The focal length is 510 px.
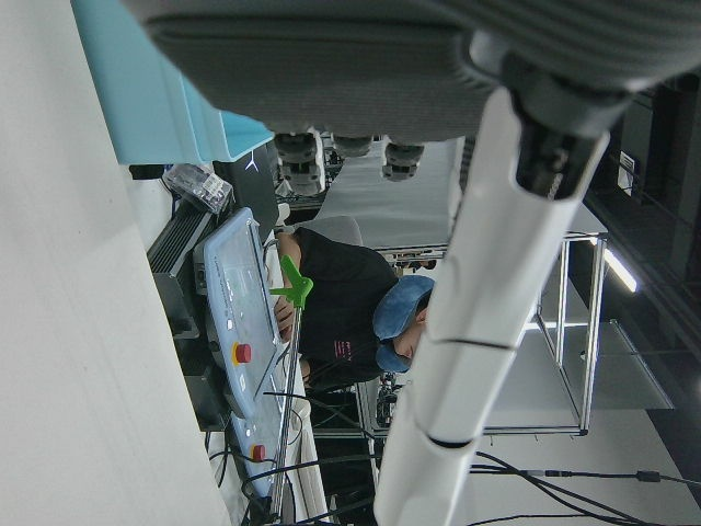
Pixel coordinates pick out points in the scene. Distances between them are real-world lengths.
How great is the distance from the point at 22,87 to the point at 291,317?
0.791m

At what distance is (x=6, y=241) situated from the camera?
0.381 meters

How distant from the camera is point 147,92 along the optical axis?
1.635ft

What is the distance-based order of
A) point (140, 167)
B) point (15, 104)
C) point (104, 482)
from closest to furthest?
point (15, 104)
point (104, 482)
point (140, 167)

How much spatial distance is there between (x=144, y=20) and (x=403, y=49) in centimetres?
3.8

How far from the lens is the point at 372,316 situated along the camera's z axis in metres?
1.532

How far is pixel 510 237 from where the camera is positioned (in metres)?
0.091

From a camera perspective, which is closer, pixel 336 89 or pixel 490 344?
pixel 336 89

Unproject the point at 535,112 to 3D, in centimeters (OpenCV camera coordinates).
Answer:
(2.7, -2.2, 7.6)

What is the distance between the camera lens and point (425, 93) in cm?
8.5

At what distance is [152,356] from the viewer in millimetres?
566

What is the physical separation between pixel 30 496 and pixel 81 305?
0.519 ft

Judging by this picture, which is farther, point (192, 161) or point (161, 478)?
point (161, 478)

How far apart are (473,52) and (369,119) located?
0.025 metres

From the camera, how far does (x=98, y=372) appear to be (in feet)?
1.557

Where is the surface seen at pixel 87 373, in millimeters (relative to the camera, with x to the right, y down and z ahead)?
(-242, 102, 461)

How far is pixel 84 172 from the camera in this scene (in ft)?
1.551

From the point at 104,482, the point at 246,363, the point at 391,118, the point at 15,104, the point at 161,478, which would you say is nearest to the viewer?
the point at 391,118

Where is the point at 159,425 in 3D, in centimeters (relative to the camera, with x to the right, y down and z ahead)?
(-21.8, 18.6, 57.2)

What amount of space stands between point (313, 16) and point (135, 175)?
0.687 m

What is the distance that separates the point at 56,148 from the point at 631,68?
1.578 ft

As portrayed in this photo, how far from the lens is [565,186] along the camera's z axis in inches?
3.26

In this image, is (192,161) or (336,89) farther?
(192,161)
